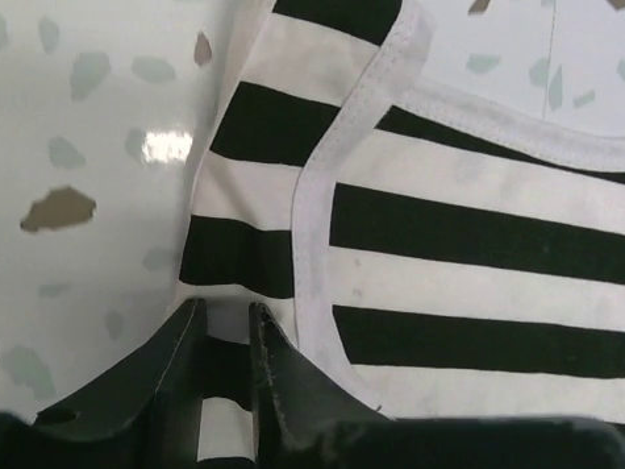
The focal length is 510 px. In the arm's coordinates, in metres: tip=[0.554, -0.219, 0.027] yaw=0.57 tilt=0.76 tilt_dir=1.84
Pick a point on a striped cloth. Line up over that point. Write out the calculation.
Striped cloth: at (458, 253)
Where the gripper would land: (221, 304)
Gap right in the picture ≈ 0.084 m
Gap up in the picture ≈ 0.012 m
Picture right, in the arm's axes = (cos(yaw), sin(yaw)) = (cos(0.57), sin(0.57)) = (0.842, 0.540)
Picture up, in the arm's axes = (-sin(yaw), cos(yaw)) = (-0.540, 0.842)
Move = gap right · picture right + gap up · picture up = 0.084 · (0.842, 0.540) + 0.012 · (-0.540, 0.842) = (0.064, 0.055) m
Goal = tip + move = (0.554, -0.219) + (0.064, 0.055) = (0.618, -0.164) m
Distance to move = √(0.064² + 0.055²) = 0.084 m
Lined up to begin with (within 0.02 m)? 0.084 ≥ 0.02, so no
